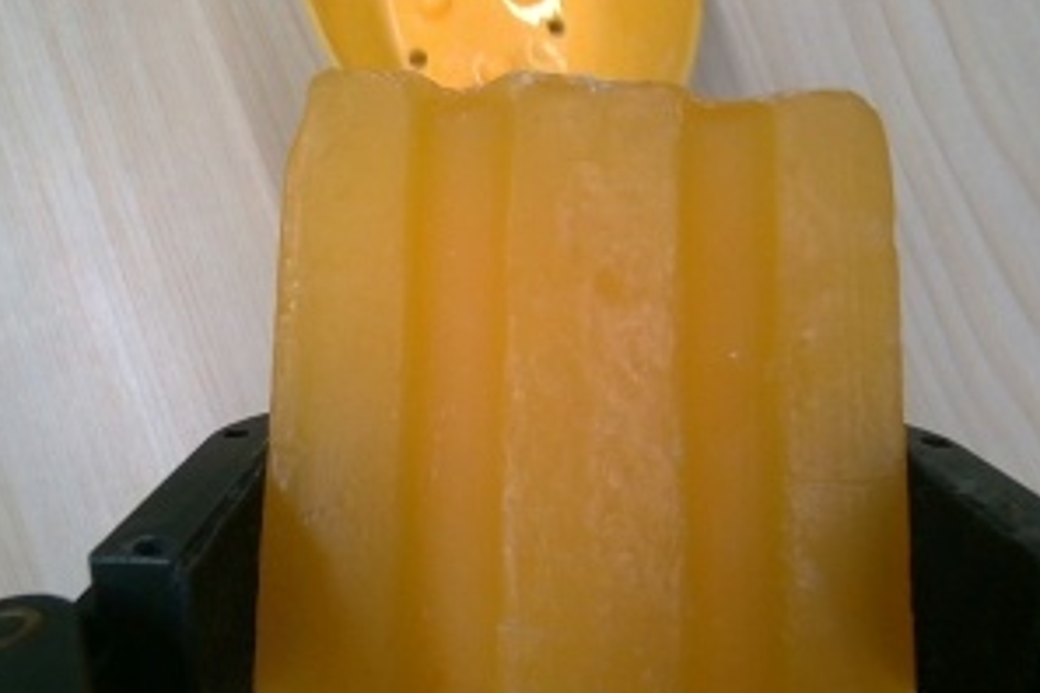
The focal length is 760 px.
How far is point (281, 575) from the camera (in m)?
0.075
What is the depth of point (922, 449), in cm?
8.1
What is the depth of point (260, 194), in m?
0.187
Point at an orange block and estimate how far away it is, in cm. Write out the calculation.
Location: (590, 453)
Endpoints: (271, 444), (905, 444)
Apparent span = 905 - 271 = 634 px
Actual span ≈ 6.4 cm
Distance = focal length * actual span / apparent span = 760 * 6.4 / 634 = 7.7 cm
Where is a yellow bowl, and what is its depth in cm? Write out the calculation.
Location: (509, 19)
Endpoints: (323, 33), (695, 33)
Apparent span = 695 - 323 = 372 px
Actual span ≈ 9.1 cm
Distance = focal length * actual span / apparent span = 760 * 9.1 / 372 = 18.6 cm
